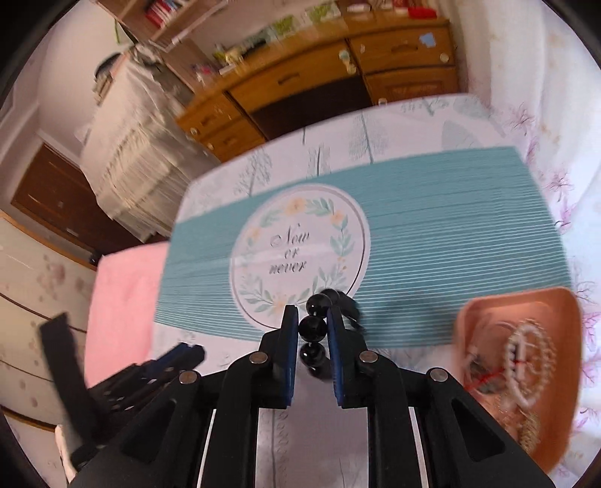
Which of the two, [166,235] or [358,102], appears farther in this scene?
[166,235]

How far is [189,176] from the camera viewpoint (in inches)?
41.37

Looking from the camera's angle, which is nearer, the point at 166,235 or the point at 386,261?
the point at 386,261

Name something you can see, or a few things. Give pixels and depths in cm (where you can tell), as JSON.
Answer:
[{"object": "black bead bracelet", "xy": [313, 327]}, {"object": "pearl bracelet", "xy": [533, 364]}, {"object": "box", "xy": [485, 312], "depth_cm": 12.7}]

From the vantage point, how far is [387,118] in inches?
11.67

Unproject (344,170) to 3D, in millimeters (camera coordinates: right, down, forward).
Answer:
(46, -117, 291)

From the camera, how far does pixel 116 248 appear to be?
190.5 centimetres

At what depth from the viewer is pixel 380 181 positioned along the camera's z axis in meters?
0.26

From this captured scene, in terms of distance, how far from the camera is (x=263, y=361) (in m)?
0.08

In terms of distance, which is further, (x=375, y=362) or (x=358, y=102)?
(x=358, y=102)

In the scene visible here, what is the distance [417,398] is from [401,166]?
26.2cm

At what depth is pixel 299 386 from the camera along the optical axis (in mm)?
210

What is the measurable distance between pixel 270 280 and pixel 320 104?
30.12 inches

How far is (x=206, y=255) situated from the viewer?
36.0cm

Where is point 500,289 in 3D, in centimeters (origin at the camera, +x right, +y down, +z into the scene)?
(17.5, 3.0, 15.7)

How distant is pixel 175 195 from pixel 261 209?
1.22 metres

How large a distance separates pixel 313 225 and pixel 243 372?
225 mm

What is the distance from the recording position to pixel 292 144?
0.37 m
